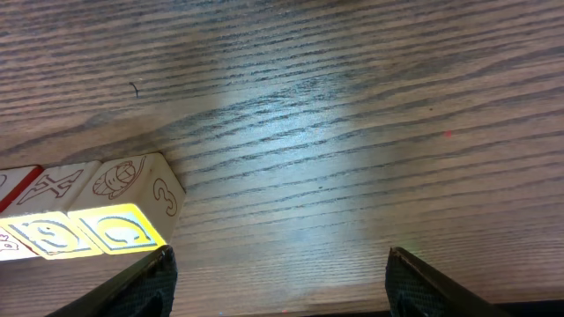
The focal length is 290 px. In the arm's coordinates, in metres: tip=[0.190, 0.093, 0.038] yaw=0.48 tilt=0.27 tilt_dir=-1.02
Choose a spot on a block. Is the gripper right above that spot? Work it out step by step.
Block: pixel (126, 208)
Spot straight below the gripper: (277, 165)
Offset right in the picture ≈ -0.057 m
Offset up in the picture ≈ 0.005 m (measured in the arm's xy plane; from this camera angle, the point appears below the landing spot)
Picture right, in the arm's axes = (cos(yaw), sin(yaw)) = (cos(0.48), sin(0.48)) = (0.887, 0.462)
Picture up, in the arm's axes = (-sin(yaw), cos(yaw)) = (-0.462, 0.887)
Move = offset right × picture right + offset up × picture up = -0.057 × (0.887, 0.462) + 0.005 × (-0.462, 0.887) = (-0.053, -0.022) m
Target = tip + move = (0.190, 0.093) + (-0.053, -0.022) = (0.137, 0.071) m
Length of the move = √((-0.053)² + (-0.022)²) = 0.057 m
Lined up (within 0.02 m)? 0.057 ≥ 0.02, so no
